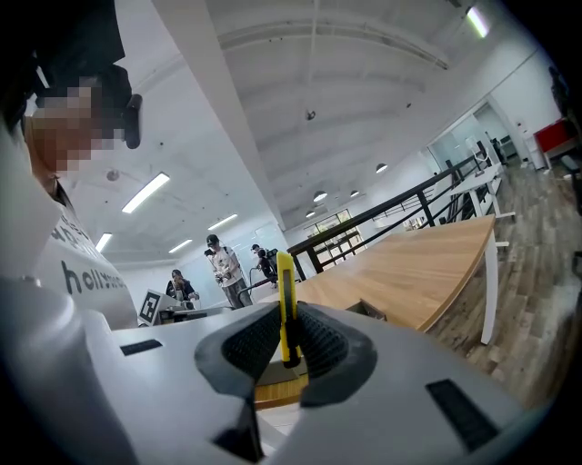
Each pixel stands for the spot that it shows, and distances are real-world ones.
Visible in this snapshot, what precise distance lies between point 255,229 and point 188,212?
2687 millimetres

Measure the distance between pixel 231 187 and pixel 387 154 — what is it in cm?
653.2

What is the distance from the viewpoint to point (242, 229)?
18.910ft

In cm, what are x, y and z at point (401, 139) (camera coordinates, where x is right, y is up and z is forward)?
(449.6, 382.6, 397.3)

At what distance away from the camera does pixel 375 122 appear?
3.368m

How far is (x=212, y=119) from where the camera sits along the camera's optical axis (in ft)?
6.032

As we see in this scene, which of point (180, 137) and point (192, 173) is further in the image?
point (192, 173)

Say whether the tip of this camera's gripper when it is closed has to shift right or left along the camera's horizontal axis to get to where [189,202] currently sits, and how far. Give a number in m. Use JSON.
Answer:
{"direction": "left", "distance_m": 3.213}

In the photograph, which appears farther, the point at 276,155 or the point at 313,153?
the point at 313,153

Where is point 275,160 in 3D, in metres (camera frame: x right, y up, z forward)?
(-0.431, 2.230, 3.848)

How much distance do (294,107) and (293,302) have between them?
3.537 m

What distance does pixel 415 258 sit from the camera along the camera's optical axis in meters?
0.455

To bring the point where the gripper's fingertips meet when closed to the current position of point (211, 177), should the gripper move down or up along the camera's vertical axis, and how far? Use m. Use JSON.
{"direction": "up", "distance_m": 1.600}

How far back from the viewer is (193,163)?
8.398 feet

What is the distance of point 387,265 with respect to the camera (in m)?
0.546

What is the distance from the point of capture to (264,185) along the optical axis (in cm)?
226.0

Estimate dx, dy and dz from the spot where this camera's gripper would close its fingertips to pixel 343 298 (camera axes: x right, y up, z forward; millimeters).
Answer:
(215, -201, 383)

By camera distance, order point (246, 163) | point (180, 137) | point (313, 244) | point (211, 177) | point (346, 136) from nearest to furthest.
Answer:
point (313, 244) < point (246, 163) < point (180, 137) < point (211, 177) < point (346, 136)

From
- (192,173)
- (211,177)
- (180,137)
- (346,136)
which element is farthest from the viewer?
(346,136)

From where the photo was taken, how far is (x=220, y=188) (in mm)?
3947

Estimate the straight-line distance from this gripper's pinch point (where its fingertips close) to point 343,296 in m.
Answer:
0.491

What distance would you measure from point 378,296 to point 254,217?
5905 millimetres

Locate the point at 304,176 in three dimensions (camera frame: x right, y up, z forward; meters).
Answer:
(0.576, 2.368, 5.405)

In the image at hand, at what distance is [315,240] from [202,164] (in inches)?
128.96

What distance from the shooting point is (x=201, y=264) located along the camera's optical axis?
16.990 feet

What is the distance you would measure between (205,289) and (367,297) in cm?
622.4

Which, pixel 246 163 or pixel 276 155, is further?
pixel 276 155
